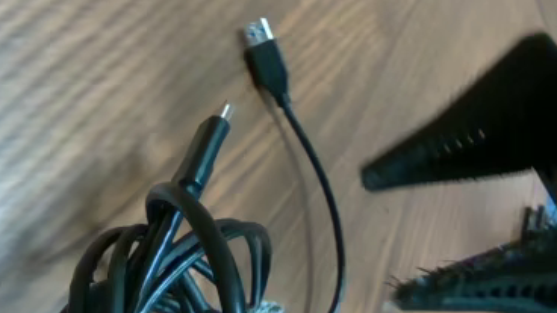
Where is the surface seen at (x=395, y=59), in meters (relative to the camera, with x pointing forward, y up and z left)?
(0.402, 0.077, -0.093)

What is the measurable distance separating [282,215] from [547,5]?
77.0 centimetres

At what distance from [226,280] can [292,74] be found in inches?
8.23

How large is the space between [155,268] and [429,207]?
0.315 m

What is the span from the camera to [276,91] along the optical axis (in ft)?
0.878

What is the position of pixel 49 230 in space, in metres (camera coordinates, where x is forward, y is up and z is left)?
(0.168, -0.026, 0.081)

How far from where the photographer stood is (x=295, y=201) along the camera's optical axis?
0.902 ft

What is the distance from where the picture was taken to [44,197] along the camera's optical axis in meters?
0.169

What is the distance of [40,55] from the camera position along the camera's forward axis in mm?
176

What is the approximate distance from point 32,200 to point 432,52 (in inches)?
15.21

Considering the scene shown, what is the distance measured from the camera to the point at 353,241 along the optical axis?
1.024 feet

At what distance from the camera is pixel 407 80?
1.346 ft

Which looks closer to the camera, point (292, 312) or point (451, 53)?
point (292, 312)

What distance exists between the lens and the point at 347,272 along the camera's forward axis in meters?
0.302

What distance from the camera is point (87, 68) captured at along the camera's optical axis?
0.190 m

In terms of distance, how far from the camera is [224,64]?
0.822 feet

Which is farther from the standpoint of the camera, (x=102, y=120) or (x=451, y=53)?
(x=451, y=53)

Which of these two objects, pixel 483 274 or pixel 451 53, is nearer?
pixel 483 274

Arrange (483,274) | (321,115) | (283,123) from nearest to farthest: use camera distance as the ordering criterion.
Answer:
(483,274) < (283,123) < (321,115)

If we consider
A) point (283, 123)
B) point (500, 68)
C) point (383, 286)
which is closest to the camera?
point (500, 68)

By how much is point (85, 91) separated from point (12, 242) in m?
0.064

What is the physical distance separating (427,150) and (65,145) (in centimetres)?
13.3

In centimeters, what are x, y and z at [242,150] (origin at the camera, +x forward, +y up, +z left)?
(25.0, 0.3, 1.8)
